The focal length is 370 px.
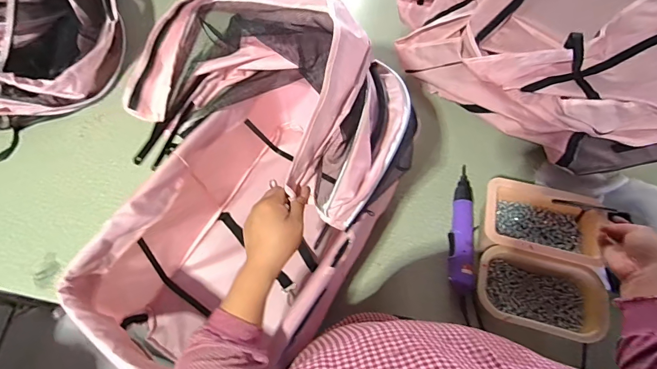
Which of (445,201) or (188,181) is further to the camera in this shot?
(445,201)

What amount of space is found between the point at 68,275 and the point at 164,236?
167mm

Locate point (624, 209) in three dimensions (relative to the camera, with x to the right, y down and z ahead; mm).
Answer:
(622, 53, 800)

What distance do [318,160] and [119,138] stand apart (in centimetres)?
67.5

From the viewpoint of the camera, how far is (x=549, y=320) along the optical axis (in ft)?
2.194

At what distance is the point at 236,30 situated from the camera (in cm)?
64.6

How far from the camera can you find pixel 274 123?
2.873ft

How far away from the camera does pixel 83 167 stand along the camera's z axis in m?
0.899

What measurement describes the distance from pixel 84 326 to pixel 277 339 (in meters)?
0.266

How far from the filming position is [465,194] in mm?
785

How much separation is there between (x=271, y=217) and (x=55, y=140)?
2.625 feet

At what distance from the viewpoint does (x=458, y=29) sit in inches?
35.08

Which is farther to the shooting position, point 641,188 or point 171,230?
point 641,188

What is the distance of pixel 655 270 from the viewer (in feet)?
1.632

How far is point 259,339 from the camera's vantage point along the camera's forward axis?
1.424ft

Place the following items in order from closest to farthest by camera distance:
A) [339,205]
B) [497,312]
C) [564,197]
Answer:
[339,205] → [497,312] → [564,197]

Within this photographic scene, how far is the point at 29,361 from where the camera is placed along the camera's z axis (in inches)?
54.15

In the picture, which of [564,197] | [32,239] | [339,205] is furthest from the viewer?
[32,239]

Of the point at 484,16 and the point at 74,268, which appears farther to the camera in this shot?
the point at 484,16

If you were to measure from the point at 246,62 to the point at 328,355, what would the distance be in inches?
19.83

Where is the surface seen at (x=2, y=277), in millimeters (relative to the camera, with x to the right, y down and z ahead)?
(-684, 196, 753)

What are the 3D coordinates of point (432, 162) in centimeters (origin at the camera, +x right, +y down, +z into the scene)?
(23.7, -5.0, 86.2)

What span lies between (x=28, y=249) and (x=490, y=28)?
1.153m
